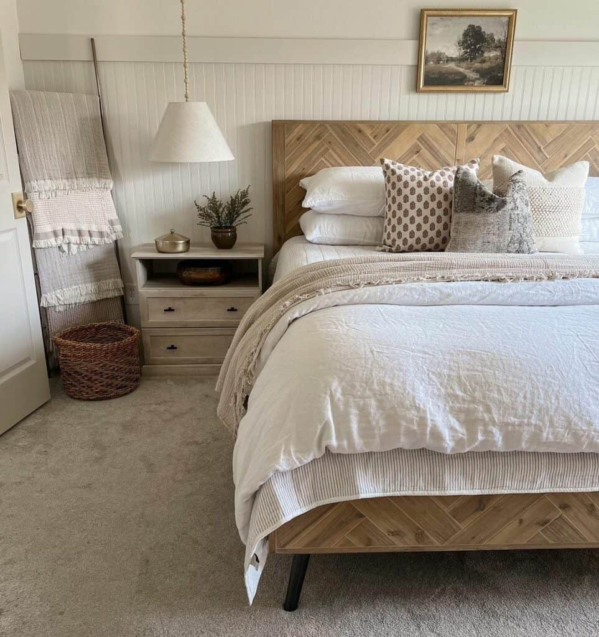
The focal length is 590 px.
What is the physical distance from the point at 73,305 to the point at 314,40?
186 cm

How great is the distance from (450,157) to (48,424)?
2409mm

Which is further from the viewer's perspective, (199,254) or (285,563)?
(199,254)

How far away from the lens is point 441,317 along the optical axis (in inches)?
62.5

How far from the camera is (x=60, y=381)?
309cm

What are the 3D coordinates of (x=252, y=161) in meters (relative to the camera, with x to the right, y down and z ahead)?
(-0.26, -0.86, 3.27)

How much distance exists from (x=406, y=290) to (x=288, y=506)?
0.72 m

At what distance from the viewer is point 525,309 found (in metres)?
1.65

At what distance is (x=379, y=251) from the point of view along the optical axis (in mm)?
2727

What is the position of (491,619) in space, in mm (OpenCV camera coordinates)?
(495, 774, 1530)

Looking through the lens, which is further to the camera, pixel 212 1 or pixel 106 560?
pixel 212 1

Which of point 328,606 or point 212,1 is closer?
point 328,606

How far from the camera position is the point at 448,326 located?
153 centimetres

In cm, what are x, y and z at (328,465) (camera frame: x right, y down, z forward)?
(7, 34, 137)

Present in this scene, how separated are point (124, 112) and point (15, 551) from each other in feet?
7.46

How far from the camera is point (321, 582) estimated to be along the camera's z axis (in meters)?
1.66

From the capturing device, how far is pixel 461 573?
170cm

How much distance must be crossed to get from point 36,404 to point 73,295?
613mm

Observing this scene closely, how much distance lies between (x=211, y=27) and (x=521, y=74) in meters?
1.65

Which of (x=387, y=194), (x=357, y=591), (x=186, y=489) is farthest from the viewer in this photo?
(x=387, y=194)

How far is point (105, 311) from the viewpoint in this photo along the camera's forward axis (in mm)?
3248

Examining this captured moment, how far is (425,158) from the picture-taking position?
127 inches

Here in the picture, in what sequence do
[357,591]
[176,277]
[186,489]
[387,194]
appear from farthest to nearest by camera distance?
[176,277] → [387,194] → [186,489] → [357,591]
